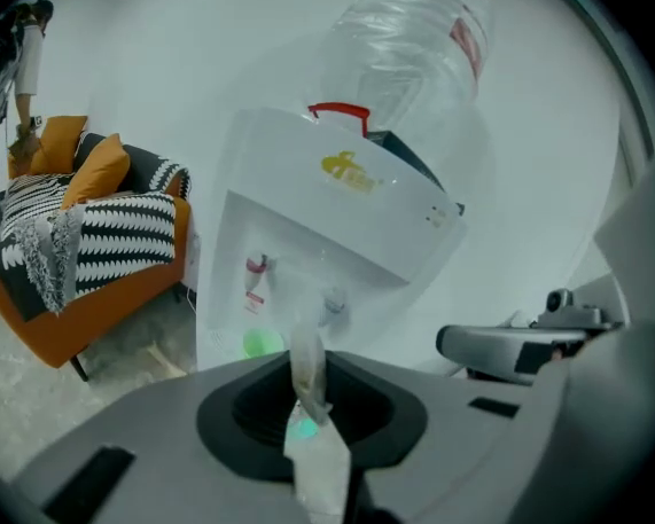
how much deeper in the frame is the green cup located at x=263, y=343 than the spot at pixel x=387, y=176
A rough figure will do. Say it as you would aloud. Answer: fourteen centimetres
So how far away from us is the spot at pixel x=360, y=110 in this picture? A rough figure will do. Say it as you would aloud. Answer: seventeen centimetres
Is the spot at pixel x=157, y=330 nearer the camera than the spot at pixel x=373, y=259, or is it the reverse? Answer: the spot at pixel x=373, y=259
